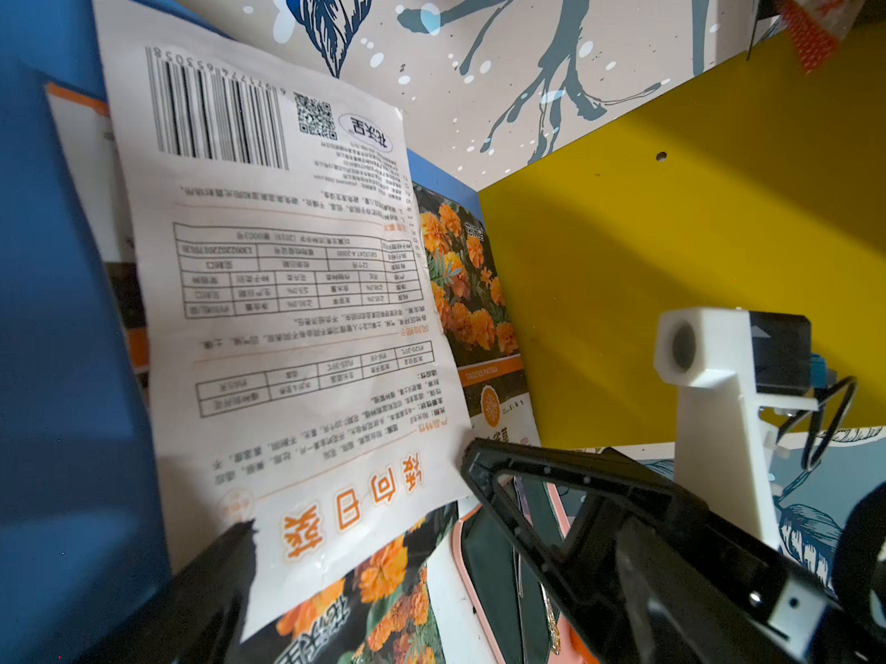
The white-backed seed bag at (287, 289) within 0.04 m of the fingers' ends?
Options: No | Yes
No
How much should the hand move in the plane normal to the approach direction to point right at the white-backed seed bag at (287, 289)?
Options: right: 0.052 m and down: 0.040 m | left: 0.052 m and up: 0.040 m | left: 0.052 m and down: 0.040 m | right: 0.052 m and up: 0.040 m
left: 0.052 m and up: 0.040 m
